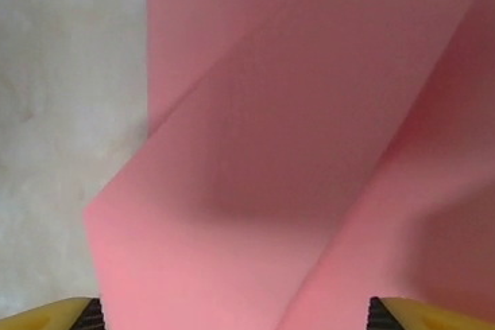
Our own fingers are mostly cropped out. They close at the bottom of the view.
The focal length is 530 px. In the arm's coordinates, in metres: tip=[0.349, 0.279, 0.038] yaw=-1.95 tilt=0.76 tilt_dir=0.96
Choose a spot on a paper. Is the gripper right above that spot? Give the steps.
Paper: pixel (247, 237)
Going straight down, the gripper lands at: (317, 265)
Error right in the picture ~ -0.016 m
Error up in the picture ~ 0.002 m
Picture right, in the arm's axes = (cos(yaw), sin(yaw)) = (cos(-1.95), sin(-1.95)) = (-0.370, -0.929)
Picture up, in the arm's axes = (-sin(yaw), cos(yaw)) = (0.929, -0.370)
Move = error right * picture right + error up * picture up = -0.016 * (-0.370, -0.929) + 0.002 * (0.929, -0.370) = (0.008, 0.014) m
Goal = tip + move = (0.349, 0.279) + (0.008, 0.014) = (0.357, 0.293) m
Length of the move = sqrt(0.008**2 + 0.014**2) = 0.016 m
Lined up (within 0.02 m)? 0.016 < 0.02, so yes
